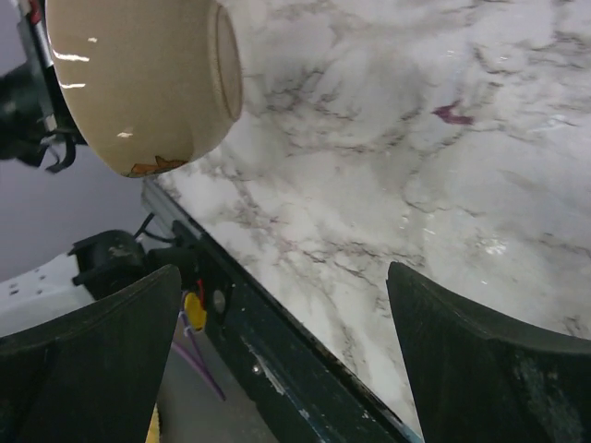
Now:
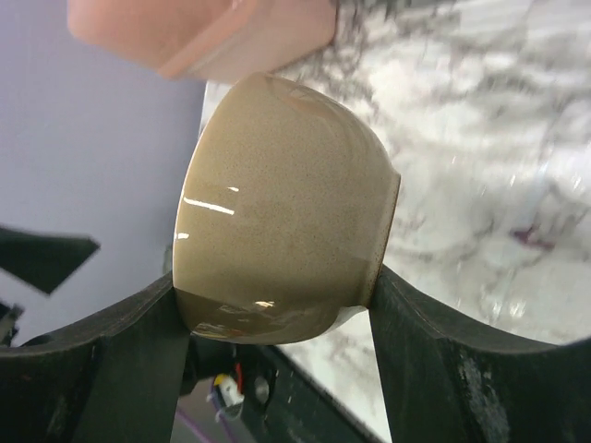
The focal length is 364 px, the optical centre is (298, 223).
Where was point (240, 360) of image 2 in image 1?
[201, 275]
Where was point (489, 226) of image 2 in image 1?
[417, 107]
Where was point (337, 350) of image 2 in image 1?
[282, 255]
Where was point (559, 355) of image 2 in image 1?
on the gripper
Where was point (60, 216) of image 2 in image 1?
hidden
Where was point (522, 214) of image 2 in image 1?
[446, 89]
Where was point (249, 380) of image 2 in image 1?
[209, 293]
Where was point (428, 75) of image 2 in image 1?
out of view
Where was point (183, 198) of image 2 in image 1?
moved
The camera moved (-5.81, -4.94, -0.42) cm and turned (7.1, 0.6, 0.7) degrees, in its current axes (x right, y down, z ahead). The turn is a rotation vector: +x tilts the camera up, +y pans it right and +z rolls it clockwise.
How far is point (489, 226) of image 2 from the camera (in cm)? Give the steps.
Match in image 1: (417, 107)
Lens distortion: small
Corrected for the turn = (417, 107) rotated by (-7.1, -0.6, -0.7) degrees = (408, 154)
Disparity in x = 408 − 489 = -81 px
Pixels from centre = 408 − 298 = 110 px
Depth = (focal length × move right − pixels from centre × move ahead) / disparity = (364 × (-5.81) − 110 × (-0.42)) / (-81) = (-2114.84 − (-46.2)) / (-81) = -2068.64 / (-81) = 25.5 cm
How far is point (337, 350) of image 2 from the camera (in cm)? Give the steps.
Match in image 1: (282, 255)
Lens distortion: small
Corrected for the turn = (282, 255) rotated by (-7.1, -0.6, -0.7) degrees = (279, 301)
Disparity in x = 279 − 337 = -58 px
Pixels from centre = 279 − 298 = -19 px
Depth = (focal length × move right − pixels from centre × move ahead) / disparity = (364 × (-5.81) − (-19) × (-0.42)) / (-58) = (-2114.84 − 7.98) / (-58) = -2122.82 / (-58) = 36.6 cm
